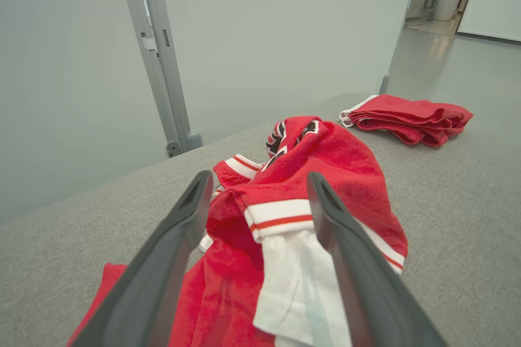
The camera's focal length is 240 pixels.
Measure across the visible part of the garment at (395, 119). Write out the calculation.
Physical span: about 19.4 cm
Edge pixels: (342, 111), (463, 129)
Span in the image = sqrt((463 - 342)^2 + (129 - 111)^2) = 122 px
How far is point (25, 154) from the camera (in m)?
0.462
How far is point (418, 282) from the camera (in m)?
0.187
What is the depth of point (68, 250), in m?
0.220
